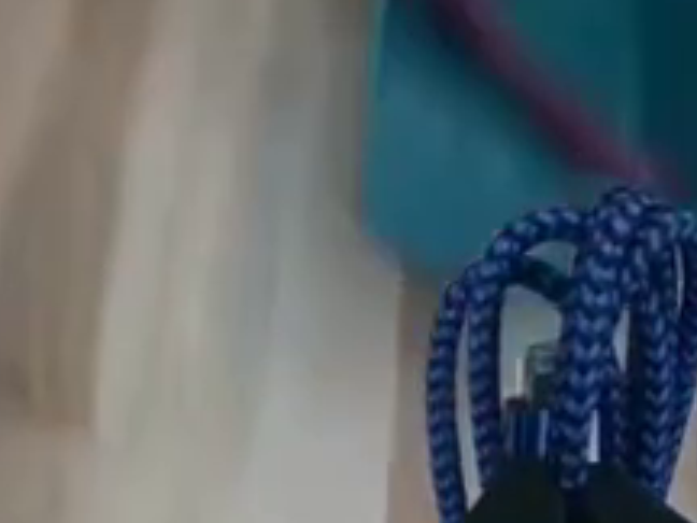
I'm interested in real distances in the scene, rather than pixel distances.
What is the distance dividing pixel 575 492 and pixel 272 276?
0.266 metres

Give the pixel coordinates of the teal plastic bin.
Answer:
[582,46]

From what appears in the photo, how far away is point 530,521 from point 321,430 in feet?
0.815

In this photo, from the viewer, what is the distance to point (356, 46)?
0.419 meters

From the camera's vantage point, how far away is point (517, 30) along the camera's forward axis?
43.7 centimetres

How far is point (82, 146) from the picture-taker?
0.363 m

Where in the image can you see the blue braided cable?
(569, 353)

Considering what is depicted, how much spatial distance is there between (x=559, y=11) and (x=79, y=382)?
0.261 meters

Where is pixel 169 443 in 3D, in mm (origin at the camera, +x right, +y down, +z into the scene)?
(-52, 55, 318)

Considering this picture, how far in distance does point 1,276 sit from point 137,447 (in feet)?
0.222

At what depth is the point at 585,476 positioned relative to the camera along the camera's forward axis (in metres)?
0.098

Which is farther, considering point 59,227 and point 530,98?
point 530,98

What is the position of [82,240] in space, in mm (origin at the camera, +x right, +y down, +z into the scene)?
(-83, -6, 345)

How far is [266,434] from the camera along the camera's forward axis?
0.327 meters

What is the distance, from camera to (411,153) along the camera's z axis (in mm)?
389

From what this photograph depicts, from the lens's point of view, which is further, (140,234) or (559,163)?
(559,163)

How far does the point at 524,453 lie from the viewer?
0.106 meters

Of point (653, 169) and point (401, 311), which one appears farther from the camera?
point (653, 169)

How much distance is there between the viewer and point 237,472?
319 millimetres
